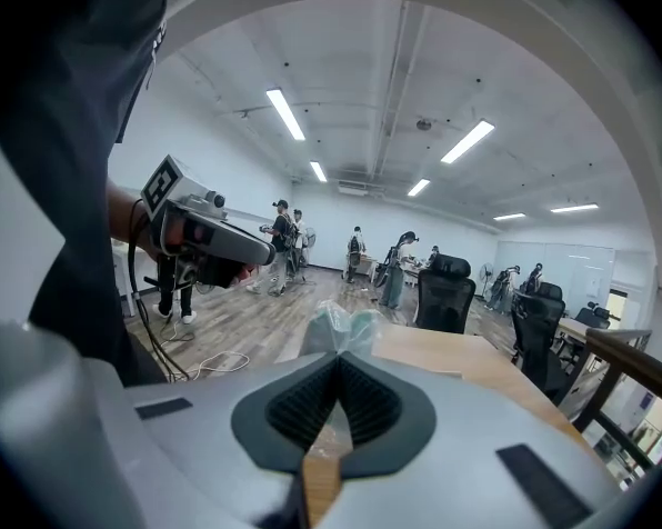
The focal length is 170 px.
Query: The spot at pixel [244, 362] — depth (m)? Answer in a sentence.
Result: The camera sees the spot at pixel [244, 362] at a depth of 1.24 metres.
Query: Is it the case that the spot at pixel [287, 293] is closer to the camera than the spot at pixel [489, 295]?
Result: Yes.
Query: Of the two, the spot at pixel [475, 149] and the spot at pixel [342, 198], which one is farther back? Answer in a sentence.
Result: Depth comparison of the spot at pixel [475, 149] and the spot at pixel [342, 198]: the farther is the spot at pixel [342, 198].
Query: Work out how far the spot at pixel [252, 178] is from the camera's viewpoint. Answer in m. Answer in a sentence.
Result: Along the camera's viewing axis, the spot at pixel [252, 178] is 3.58 metres out.
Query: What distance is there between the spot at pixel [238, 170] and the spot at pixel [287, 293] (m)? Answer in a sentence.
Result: Between the spot at pixel [238, 170] and the spot at pixel [287, 293], the distance is 2.80 metres.
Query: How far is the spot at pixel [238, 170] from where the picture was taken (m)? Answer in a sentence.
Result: The distance from the camera to the spot at pixel [238, 170] is 3.08 metres.
